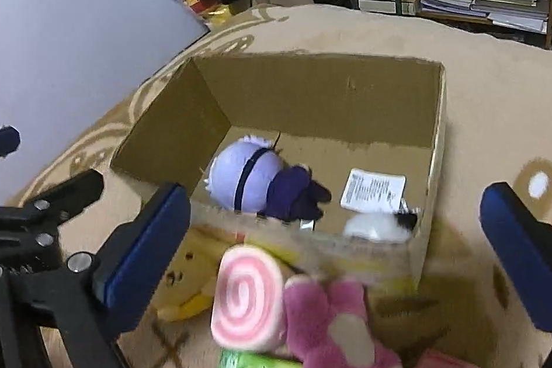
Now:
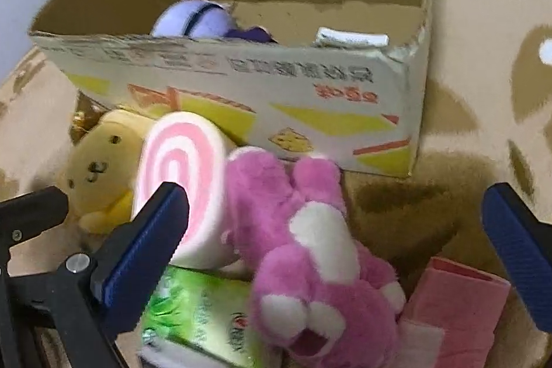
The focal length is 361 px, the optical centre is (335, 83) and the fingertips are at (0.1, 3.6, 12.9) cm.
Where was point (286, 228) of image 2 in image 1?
[325, 332]
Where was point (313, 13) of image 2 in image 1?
[346, 152]
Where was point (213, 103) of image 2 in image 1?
[272, 243]
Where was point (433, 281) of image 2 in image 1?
[425, 366]
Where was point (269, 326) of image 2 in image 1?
out of view
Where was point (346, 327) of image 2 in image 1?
out of view
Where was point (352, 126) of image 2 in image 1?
[374, 268]
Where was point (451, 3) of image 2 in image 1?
[460, 141]
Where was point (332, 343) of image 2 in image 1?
out of view
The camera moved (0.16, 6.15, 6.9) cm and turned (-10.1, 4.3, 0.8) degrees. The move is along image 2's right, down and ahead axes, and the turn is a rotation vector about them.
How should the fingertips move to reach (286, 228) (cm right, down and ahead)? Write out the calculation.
Same point in image 1: (325, 332)
Lens distortion: too large to triangulate
Depth by eye ≈ 14.7 cm
Right of the camera ≈ -2.1 cm
Down from the camera ≈ 6.3 cm
Offset = (right, down, depth) − fingertips = (-2.1, 6.3, 14.7) − (0.1, 3.6, 12.9) = (-2.2, 2.7, 1.8) cm
Would the fingertips close on that exact spot? no
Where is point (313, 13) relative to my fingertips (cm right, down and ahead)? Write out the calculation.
Same point in image 1: (346, 152)
Lens distortion: small
Corrected for the turn = (346, 152) rotated by (10.1, -4.3, -0.8) degrees = (319, 88)
Disparity in y = 88 − 13 = 75 px
Pixels from centre = 88 − 83 = 5 px
Depth = (focal length × move down − pixels from centre × move ahead) / disparity = (361 × 6.15 − 5 × 6.9) / 75 = (2220.15 − 34.5) / 75 = 2185.65 / 75 = 29.1 cm
Right of the camera = (x − centre x) × depth / focal length = (313 − 335) × 29.1 / 361 = -1.8 cm
Down from the camera = (y − centre y) × depth / focal length = (13 − 83) × 29.1 / 361 = -5.6 cm
Offset = (right, down, depth) − fingertips = (-1.8, -5.6, 29.1) − (0.1, 3.6, 12.9) = (-1.9, -9.2, 16.2) cm
Would the fingertips close on that exact spot? no
